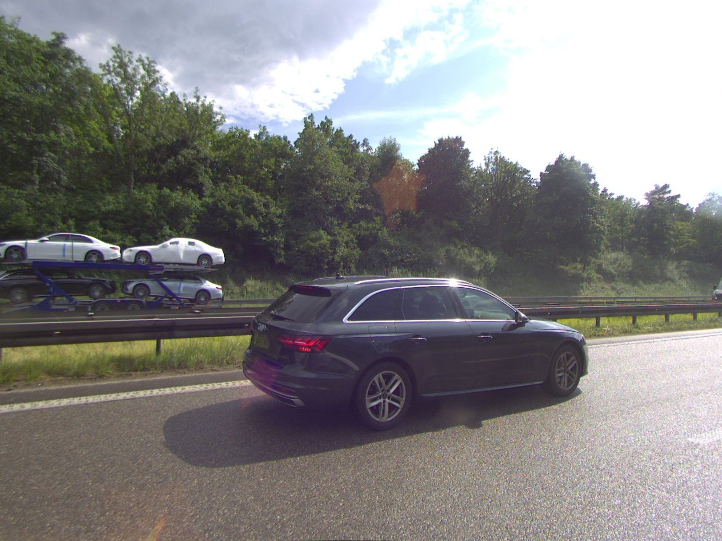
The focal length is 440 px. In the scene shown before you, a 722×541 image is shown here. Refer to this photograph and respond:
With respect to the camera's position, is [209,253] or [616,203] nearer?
[209,253]

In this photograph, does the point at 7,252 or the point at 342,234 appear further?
the point at 342,234

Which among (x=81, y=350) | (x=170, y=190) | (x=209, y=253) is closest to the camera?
(x=81, y=350)

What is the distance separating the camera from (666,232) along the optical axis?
6873 cm

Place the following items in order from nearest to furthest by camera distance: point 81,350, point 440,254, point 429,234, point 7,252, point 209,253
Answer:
point 81,350 < point 7,252 < point 209,253 < point 440,254 < point 429,234

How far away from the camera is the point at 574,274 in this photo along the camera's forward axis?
5559cm

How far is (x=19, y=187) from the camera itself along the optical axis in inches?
1095

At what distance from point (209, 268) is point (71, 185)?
19.2m

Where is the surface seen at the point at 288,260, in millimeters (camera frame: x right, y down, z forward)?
(-6055, -802, 36785)

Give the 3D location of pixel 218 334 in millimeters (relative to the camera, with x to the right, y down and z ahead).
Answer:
(-1126, 482, 3458)

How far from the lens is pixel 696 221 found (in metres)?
78.6

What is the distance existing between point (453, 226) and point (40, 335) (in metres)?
44.8

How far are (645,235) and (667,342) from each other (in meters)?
71.0

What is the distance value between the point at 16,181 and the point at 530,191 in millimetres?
51678

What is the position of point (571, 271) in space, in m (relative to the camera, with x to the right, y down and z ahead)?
(26.00, 0.08, 55.75)

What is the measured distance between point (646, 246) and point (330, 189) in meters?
55.0

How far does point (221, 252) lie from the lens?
2356 cm

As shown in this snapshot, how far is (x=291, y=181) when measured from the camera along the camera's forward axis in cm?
4071

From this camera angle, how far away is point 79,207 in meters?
30.0

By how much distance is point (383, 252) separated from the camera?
136 ft

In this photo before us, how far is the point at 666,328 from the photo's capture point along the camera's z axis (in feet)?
42.9

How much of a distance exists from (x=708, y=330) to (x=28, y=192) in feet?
118

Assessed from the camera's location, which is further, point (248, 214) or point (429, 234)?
point (429, 234)
